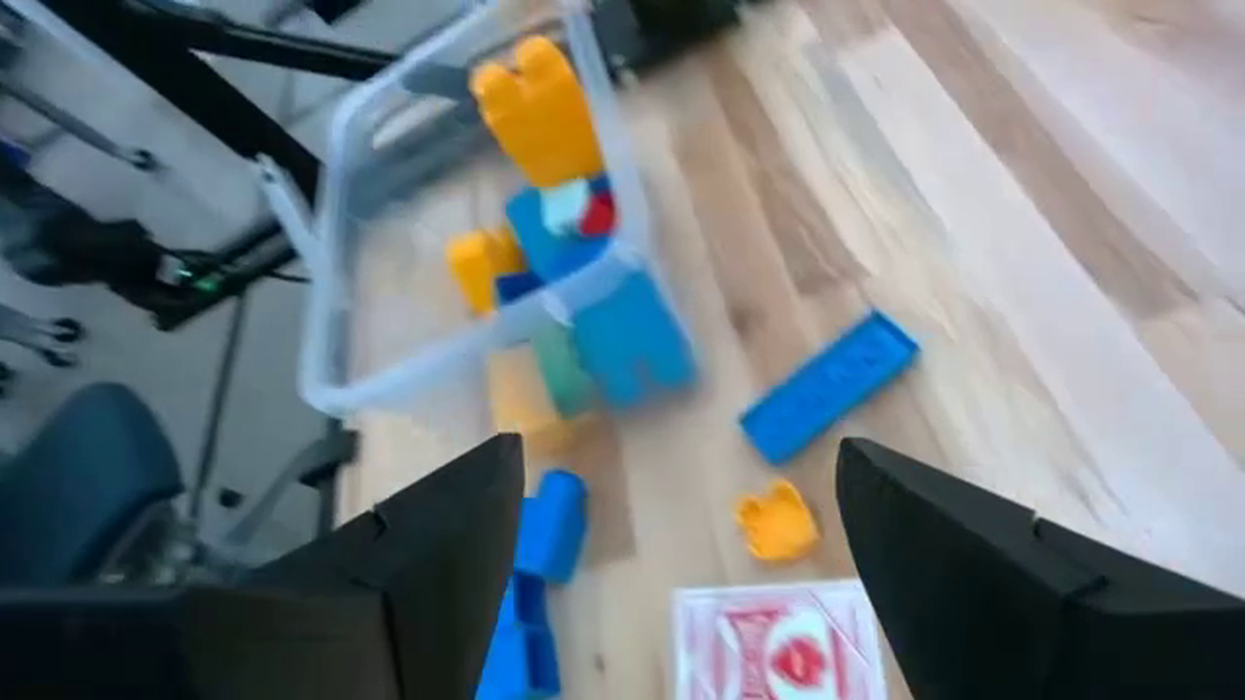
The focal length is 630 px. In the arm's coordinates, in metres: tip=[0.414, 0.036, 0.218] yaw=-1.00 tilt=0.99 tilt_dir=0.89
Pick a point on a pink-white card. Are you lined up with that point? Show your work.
Pink-white card: pixel (775, 642)
Going straight down, the gripper lands at: (862, 630)
Error right in the image ≈ -0.038 m
Error up in the image ≈ -0.003 m
Image right, in the arm's axes = (cos(yaw), sin(yaw)) = (cos(-1.00), sin(-1.00)) = (0.540, -0.841)
Image up, in the arm's axes = (-sin(yaw), cos(yaw)) = (0.841, 0.540)
Move = error right * image right + error up * image up = -0.038 * (0.540, -0.841) + (-0.003) * (0.841, 0.540) = (-0.023, 0.030) m
Target = tip + move = (0.414, 0.036) + (-0.023, 0.030) = (0.391, 0.066) m
Length of the move = sqrt((-0.023)^2 + 0.030^2) = 0.038 m
Lined up (within 0.02 m)? 0.038 >= 0.02, so no
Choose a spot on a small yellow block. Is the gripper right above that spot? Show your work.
Small yellow block: pixel (775, 518)
Going straight down, the gripper lands at: (862, 630)
Error right in the image ≈ -0.033 m
Error up in the image ≈ 0.054 m
Image right, in the arm's axes = (cos(yaw), sin(yaw)) = (cos(-1.00), sin(-1.00)) = (0.540, -0.841)
Image up, in the arm's axes = (-sin(yaw), cos(yaw)) = (0.841, 0.540)
Move = error right * image right + error up * image up = -0.033 * (0.540, -0.841) + 0.054 * (0.841, 0.540) = (0.028, 0.057) m
Target = tip + move = (0.414, 0.036) + (0.028, 0.057) = (0.442, 0.093) m
Length of the move = sqrt(0.028^2 + 0.057^2) = 0.064 m
Lined up (within 0.02 m)? 0.064 >= 0.02, so no
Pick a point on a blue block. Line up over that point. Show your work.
Blue block: pixel (862, 360)
Going straight down, the gripper lands at: (862, 630)
Error right in the image ≈ 0.025 m
Error up in the image ≈ 0.129 m
Image right, in the arm's axes = (cos(yaw), sin(yaw)) = (cos(-1.00), sin(-1.00)) = (0.540, -0.841)
Image up, in the arm's axes = (-sin(yaw), cos(yaw)) = (0.841, 0.540)
Move = error right * image right + error up * image up = 0.025 * (0.540, -0.841) + 0.129 * (0.841, 0.540) = (0.122, 0.049) m
Target = tip + move = (0.414, 0.036) + (0.122, 0.049) = (0.536, 0.085) m
Length of the move = sqrt(0.122^2 + 0.049^2) = 0.131 m
Lined up before moving (within 0.02 m)? 0.131 >= 0.02, so no
